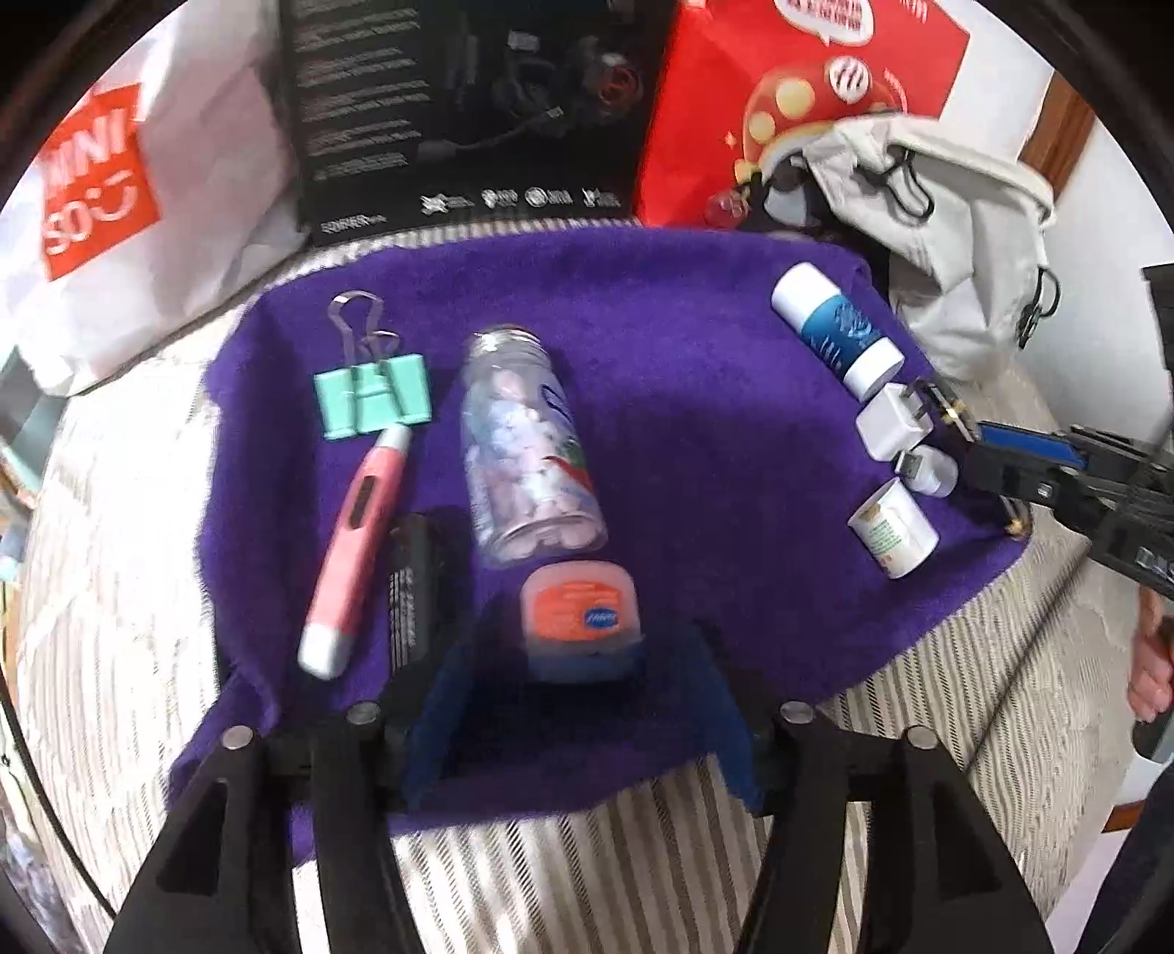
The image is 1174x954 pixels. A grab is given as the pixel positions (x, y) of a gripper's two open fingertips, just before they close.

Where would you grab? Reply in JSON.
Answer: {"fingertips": [[487, 638], [663, 616]]}

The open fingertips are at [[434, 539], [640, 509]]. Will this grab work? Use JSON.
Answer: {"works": true}

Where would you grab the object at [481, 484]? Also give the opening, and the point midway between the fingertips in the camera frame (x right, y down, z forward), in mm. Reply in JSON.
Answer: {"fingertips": [[433, 462], [594, 435]], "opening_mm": 58, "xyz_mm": [-23, -21, 156]}

